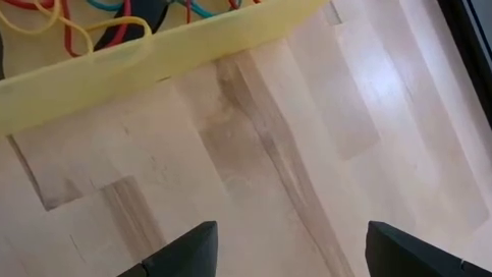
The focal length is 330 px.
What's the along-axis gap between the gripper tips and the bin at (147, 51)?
The approach-axis offset between the TCP and the bin at (147, 51) is 4.8 centimeters.
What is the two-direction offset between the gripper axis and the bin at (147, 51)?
In the wrist camera view, aligning the jaws with the bin at (147, 51) takes a move of 5.9 centimeters to the left and 5.9 centimeters up.
